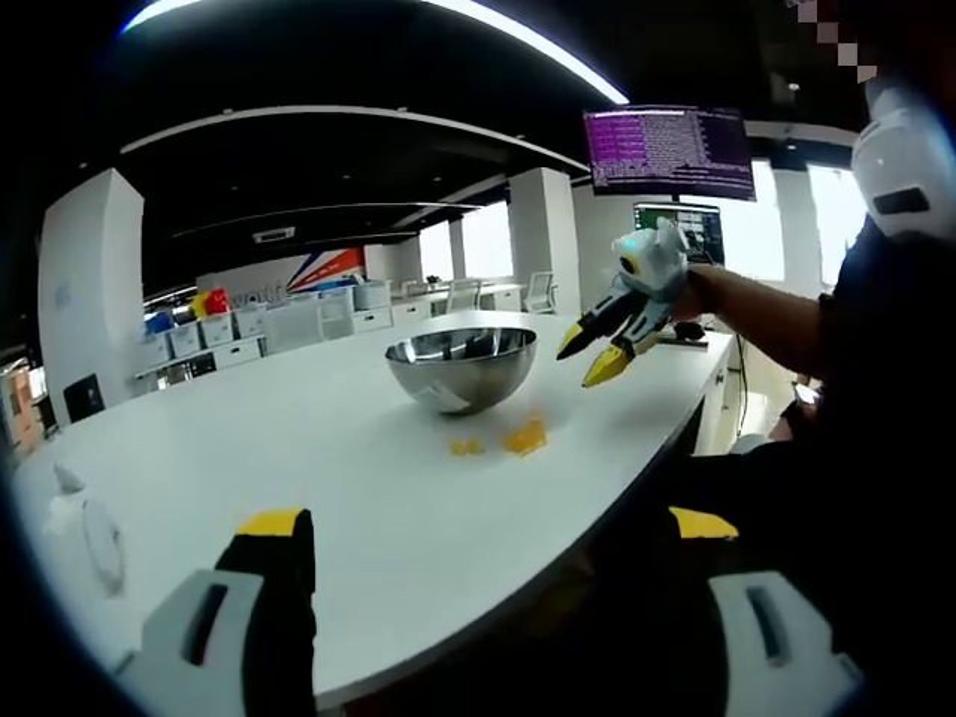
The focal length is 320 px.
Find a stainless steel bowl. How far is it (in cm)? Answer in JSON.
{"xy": [460, 366], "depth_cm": 32.3}
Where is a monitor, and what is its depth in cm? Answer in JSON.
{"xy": [668, 150], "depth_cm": 76.1}
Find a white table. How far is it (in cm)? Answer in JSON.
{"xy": [254, 448], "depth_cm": 32.8}
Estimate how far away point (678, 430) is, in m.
0.321
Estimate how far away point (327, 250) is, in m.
5.887
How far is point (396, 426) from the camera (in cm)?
38.5
